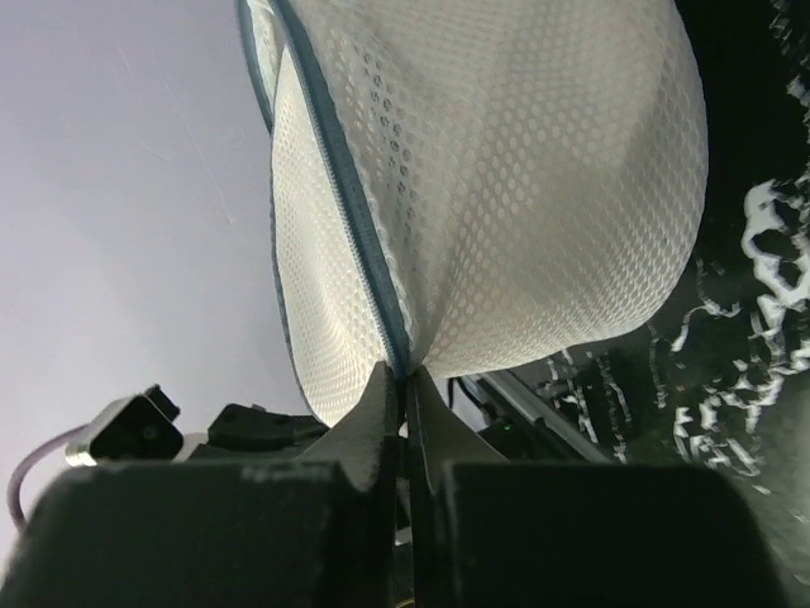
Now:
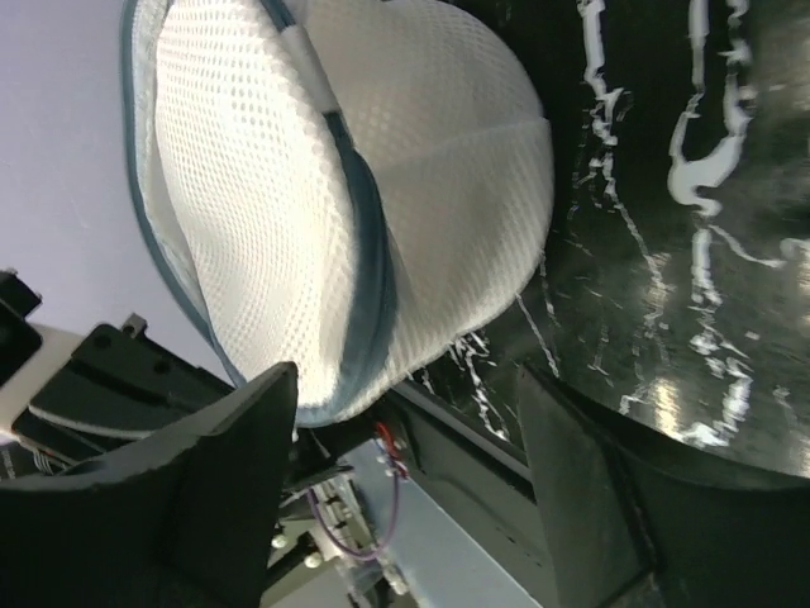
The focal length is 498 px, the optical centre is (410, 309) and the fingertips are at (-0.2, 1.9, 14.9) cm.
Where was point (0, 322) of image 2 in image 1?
[152, 422]
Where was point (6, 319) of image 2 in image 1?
[157, 420]
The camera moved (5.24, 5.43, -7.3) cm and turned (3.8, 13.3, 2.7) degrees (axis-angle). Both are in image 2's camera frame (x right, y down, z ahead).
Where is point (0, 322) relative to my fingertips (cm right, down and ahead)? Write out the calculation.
Same point in image 1: (152, 422)
Lens distortion: small
With the camera's turn undone = (152, 422) rotated by (-3.8, -13.3, -2.7) degrees = (-18, 498)
Parallax in y = 498 − 322 = 176 px
Pixels from centre = 498 − 309 = 189 px
Depth = (focal length × move down − pixels from centre × move ahead) ÷ parallax = (498 × 5.43 − 189 × (-7.3)) ÷ 176 = (2704.14 − (-1379.7)) ÷ 176 = 4083.84 ÷ 176 = 23.2 cm
Right of the camera ≈ -19.4 cm
Down from the camera ≈ 0.6 cm
Offset = (right, down, depth) − fingertips = (-19.4, 0.6, 23.2) − (-0.2, 1.9, 14.9) = (-19.2, -1.3, 8.3) cm
Would the fingertips close on that exact spot? no
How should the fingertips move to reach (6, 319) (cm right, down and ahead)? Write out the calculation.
Same point in image 1: (157, 420)
Lens distortion: small
With the camera's turn undone = (157, 420) rotated by (-3.8, -13.3, -2.7) degrees = (-11, 495)
Parallax in y = 495 − 319 = 176 px
Pixels from centre = 495 − 309 = 186 px
Depth = (focal length × move down − pixels from centre × move ahead) ÷ parallax = (498 × 5.43 − 186 × (-7.3)) ÷ 176 = (2704.14 − (-1357.8)) ÷ 176 = 4061.94 ÷ 176 = 23.1 cm
Right of the camera ≈ -19.0 cm
Down from the camera ≈ 0.5 cm
Offset = (right, down, depth) − fingertips = (-19.0, 0.5, 23.1) − (-0.2, 1.9, 14.9) = (-18.8, -1.4, 8.2) cm
Would the fingertips close on that exact spot? no
